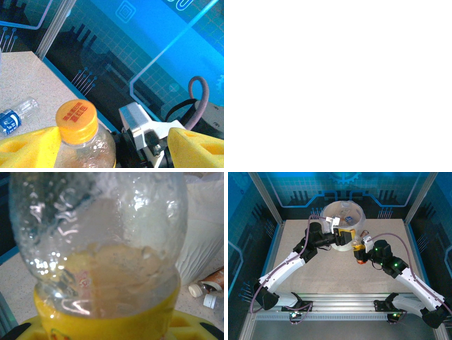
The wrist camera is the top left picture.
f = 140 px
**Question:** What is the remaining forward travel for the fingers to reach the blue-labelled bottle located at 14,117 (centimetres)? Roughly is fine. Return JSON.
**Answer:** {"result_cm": 24}

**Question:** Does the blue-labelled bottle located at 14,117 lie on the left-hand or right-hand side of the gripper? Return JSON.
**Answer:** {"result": "left"}

